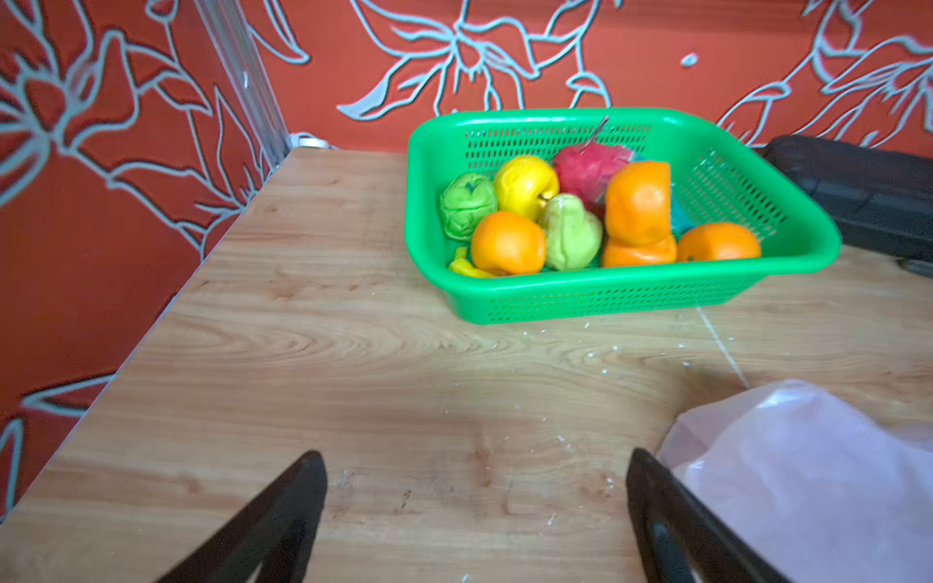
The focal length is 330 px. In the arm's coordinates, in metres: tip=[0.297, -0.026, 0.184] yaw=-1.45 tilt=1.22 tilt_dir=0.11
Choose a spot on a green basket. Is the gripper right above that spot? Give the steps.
Green basket: at (730, 187)
Where the gripper would land: (465, 550)
Gap right in the image ≈ 0.296 m
Gap up in the image ≈ 0.294 m
Image right, in the arm's axes = (cos(yaw), sin(yaw)) = (cos(-1.45), sin(-1.45)) = (0.121, -0.993)
Image up, in the arm's axes = (-sin(yaw), cos(yaw)) = (0.993, 0.121)
Move = gap right × image right + gap up × image up = 0.296 × (0.121, -0.993) + 0.294 × (0.993, 0.121) = (0.328, -0.258) m
New position = tip + move = (0.297, -0.026) + (0.328, -0.258) = (0.625, -0.284) m
Length of the move = √(0.328² + (-0.258)²) = 0.417 m
Lined up (within 0.02 m)? 0.417 ≥ 0.02, so no
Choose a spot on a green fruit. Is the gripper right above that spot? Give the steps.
Green fruit: at (468, 201)
Where the gripper would land: (465, 550)
Gap right in the image ≈ 0.000 m
Gap up in the image ≈ 0.269 m
Image right, in the arm's axes = (cos(yaw), sin(yaw)) = (cos(-1.45), sin(-1.45)) = (0.121, -0.993)
Image up, in the arm's axes = (-sin(yaw), cos(yaw)) = (0.993, 0.121)
Move = gap right × image right + gap up × image up = 0.000 × (0.121, -0.993) + 0.269 × (0.993, 0.121) = (0.267, 0.033) m
New position = tip + move = (0.297, -0.026) + (0.267, 0.033) = (0.564, 0.007) m
Length of the move = √(0.267² + 0.033²) = 0.269 m
Lined up (within 0.02 m)? 0.269 ≥ 0.02, so no
